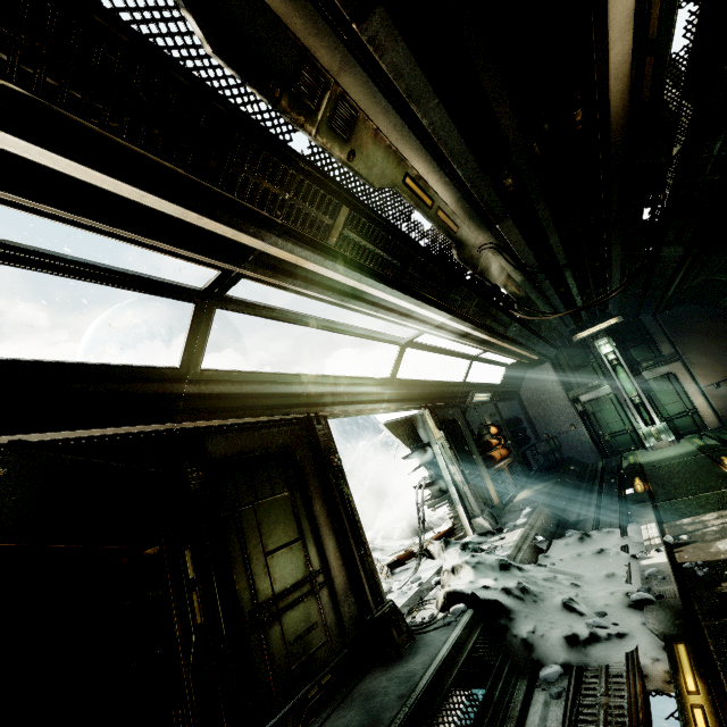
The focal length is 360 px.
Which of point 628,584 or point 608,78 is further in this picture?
point 628,584

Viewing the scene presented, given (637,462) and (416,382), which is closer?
(416,382)

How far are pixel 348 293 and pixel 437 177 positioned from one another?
4.80 feet

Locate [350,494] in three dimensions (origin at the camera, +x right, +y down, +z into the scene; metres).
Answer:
(-0.16, 1.62, 4.50)

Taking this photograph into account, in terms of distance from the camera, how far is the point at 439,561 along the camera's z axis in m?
6.47

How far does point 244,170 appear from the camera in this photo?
2.31m

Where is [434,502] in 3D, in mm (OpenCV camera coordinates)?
(1438, 2819, 7363)

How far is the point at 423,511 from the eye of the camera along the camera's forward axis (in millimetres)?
7082

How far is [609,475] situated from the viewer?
1049 cm

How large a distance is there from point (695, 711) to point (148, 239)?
486 cm

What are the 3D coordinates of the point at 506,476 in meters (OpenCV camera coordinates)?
(3.94, 3.12, 10.04)

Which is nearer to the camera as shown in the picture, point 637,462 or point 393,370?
point 393,370

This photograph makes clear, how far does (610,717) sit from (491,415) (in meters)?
8.88

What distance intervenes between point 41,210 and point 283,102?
1499 mm

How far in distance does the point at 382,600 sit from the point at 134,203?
14.5ft

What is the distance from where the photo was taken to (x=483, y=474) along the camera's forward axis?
845cm

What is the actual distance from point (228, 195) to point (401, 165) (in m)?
1.71

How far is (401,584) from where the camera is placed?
5961mm

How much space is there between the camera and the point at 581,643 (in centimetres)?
348

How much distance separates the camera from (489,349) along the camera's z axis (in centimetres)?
874

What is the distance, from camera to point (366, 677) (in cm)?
356

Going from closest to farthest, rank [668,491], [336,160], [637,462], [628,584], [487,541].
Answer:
1. [336,160]
2. [628,584]
3. [487,541]
4. [668,491]
5. [637,462]

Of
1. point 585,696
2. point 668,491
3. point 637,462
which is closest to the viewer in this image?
point 585,696
